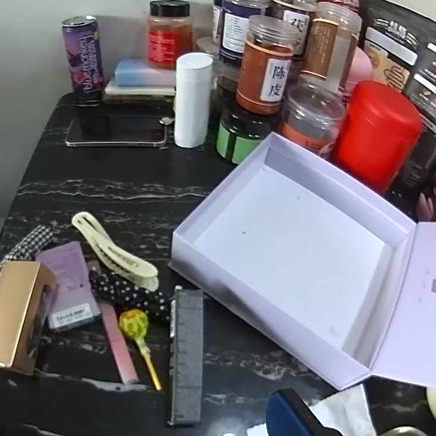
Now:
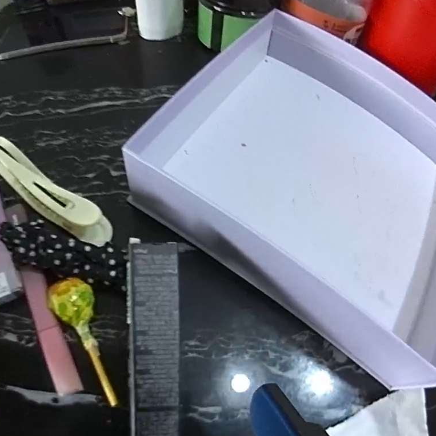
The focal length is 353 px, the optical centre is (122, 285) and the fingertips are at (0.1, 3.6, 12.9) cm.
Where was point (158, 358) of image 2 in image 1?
[191, 356]
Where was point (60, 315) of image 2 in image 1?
[127, 332]
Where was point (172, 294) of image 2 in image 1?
[200, 320]
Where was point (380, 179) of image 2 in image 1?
[338, 254]
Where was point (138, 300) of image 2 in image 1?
[180, 322]
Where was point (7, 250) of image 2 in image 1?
[91, 289]
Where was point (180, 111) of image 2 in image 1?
[208, 208]
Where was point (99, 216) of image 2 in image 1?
[156, 272]
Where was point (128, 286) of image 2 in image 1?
[172, 315]
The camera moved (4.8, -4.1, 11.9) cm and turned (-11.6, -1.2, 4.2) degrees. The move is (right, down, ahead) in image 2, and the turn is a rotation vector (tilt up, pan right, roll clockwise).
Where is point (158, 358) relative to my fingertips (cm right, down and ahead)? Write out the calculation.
In image 1: (191, 356)
Lens distortion: small
Without the rotation = (191, 356) rotated by (11.6, 1.2, -4.2) degrees = (200, 278)
Shift in y = 278 - 358 = -80 px
Pixels from centre = 278 - 285 = -7 px
Depth = (focal length × move down - pixels from centre × move ahead) / shift = (353 × (-4.1) - (-7) × 11.9) / (-80) = (-1447.3 - (-83.3)) / (-80) = -1364 / (-80) = 17.1 cm
Right of the camera = (x - centre x) × depth / focal length = (158 - 122) × 17.1 / 353 = 1.7 cm
Down from the camera = (y - centre y) × depth / focal length = (358 - 285) × 17.1 / 353 = 3.5 cm
Offset = (right, down, depth) - fingertips = (1.7, 3.5, 17.1) - (0.1, 3.6, 12.9) = (1.6, -0.1, 4.2) cm
Between the fingers? no
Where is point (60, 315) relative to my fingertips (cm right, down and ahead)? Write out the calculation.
In image 1: (127, 332)
Lens distortion: small
Without the rotation = (127, 332) rotated by (11.6, 1.2, -4.2) degrees = (135, 260)
Shift in x = 135 - 60 = 75 px
Pixels from centre = 135 - 122 = 13 px
Depth = (focal length × move right - pixels from centre × move ahead) / shift = (353 × 4.8 - 13 × 11.9) / 75 = (1694.4 - 154.7) / 75 = 1539.7 / 75 = 20.5 cm
Right of the camera = (x - centre x) × depth / focal length = (60 - 122) × 20.5 / 353 = -3.6 cm
Down from the camera = (y - centre y) × depth / focal length = (315 - 285) × 20.5 / 353 = 1.7 cm
Offset = (right, down, depth) - fingertips = (-3.6, 1.7, 20.5) - (0.1, 3.6, 12.9) = (-3.7, -1.9, 7.6) cm
Between the fingers? no
